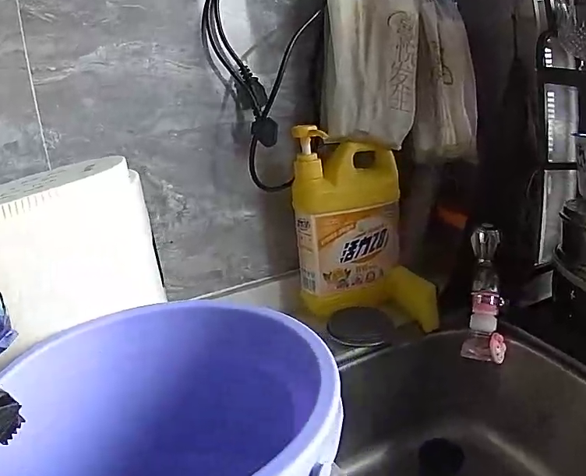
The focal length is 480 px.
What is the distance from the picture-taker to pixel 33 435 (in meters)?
0.239

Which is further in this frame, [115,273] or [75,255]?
[115,273]

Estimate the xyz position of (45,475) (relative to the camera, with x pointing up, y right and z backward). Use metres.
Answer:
(-0.141, -0.152, -0.239)

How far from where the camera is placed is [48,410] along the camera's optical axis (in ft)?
0.837

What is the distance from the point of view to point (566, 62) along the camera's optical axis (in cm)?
50.4

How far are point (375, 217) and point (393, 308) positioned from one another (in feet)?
0.397

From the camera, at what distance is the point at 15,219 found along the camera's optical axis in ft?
0.876

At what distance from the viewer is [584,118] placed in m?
0.615

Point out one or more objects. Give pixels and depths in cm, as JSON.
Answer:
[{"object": "bucket", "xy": [191, 428], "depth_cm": 31.4}]

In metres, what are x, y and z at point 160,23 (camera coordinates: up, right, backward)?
(0.259, -0.139, -0.507)

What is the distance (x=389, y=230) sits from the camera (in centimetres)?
62.2

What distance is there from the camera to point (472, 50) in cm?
62.4

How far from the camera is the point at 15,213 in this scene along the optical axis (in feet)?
0.881

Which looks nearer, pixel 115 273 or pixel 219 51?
pixel 115 273

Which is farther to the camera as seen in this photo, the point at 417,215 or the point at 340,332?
the point at 417,215

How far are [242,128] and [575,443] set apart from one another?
545 millimetres

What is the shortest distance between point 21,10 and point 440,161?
55.2 cm

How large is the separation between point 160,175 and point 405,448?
448mm
